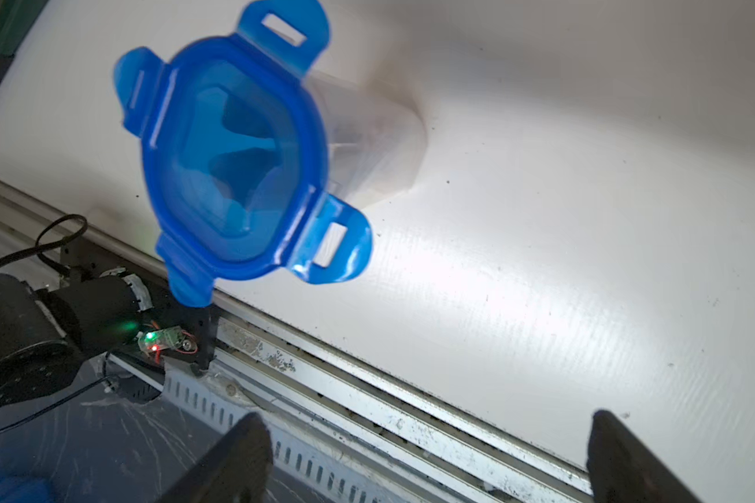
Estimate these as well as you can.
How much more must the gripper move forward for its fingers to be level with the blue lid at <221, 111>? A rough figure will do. 9 cm
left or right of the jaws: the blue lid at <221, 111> left
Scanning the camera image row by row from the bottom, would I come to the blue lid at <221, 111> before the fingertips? no
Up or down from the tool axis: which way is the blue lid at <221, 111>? up
